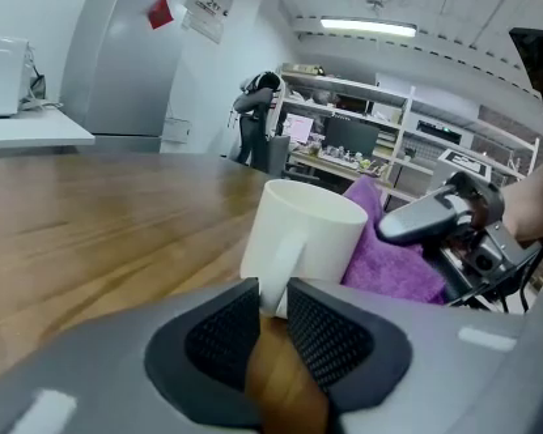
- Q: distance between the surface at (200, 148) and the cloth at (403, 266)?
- roughly 2.30 m
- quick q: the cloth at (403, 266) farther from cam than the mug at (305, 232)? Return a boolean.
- true
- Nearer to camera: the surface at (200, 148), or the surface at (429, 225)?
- the surface at (429, 225)
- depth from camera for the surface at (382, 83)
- roughly 2.83 m
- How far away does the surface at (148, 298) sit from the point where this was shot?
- roughly 0.15 m
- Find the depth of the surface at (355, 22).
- roughly 1.69 m
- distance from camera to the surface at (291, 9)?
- roughly 2.31 m
